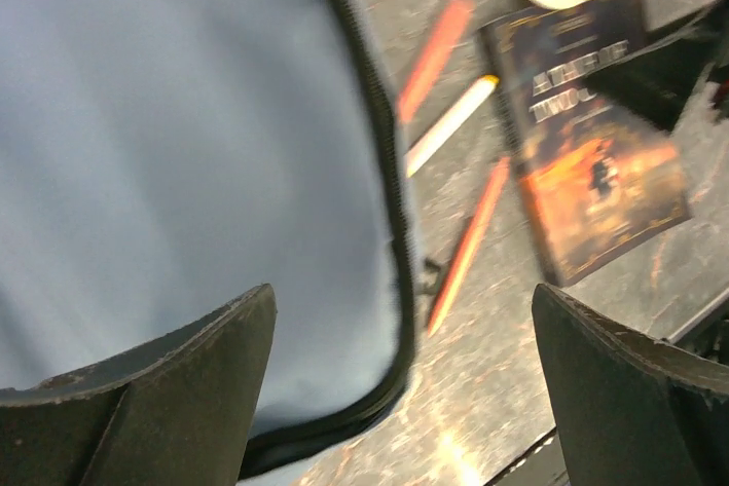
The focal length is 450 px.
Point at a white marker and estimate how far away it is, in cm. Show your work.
Location: (429, 144)
Edge pixels: (407, 167), (494, 76)
Size in pixels = √((494 - 407)² + (167 - 76)²) = 126 px
Actual size ≈ 9.3 cm
Depth = focal length × actual size / size in pixels = 450 × 9.3 / 126 = 33.2 cm
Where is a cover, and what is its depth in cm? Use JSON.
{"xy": [600, 177], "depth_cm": 35.8}
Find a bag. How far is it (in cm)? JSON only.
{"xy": [186, 175], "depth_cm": 24.7}
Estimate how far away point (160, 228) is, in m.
0.247
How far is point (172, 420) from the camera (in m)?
0.083
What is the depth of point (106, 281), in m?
0.237
